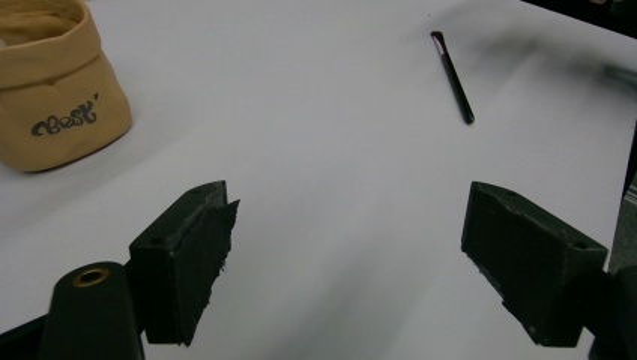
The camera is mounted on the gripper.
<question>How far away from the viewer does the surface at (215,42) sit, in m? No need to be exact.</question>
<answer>0.32</answer>
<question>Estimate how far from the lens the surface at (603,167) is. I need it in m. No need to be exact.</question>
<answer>0.26</answer>
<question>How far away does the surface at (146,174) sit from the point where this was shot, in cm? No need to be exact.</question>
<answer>21</answer>
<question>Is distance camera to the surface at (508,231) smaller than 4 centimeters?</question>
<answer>no</answer>
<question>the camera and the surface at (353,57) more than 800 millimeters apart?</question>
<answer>no</answer>
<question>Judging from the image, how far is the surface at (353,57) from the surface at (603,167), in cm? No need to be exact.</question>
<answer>23</answer>
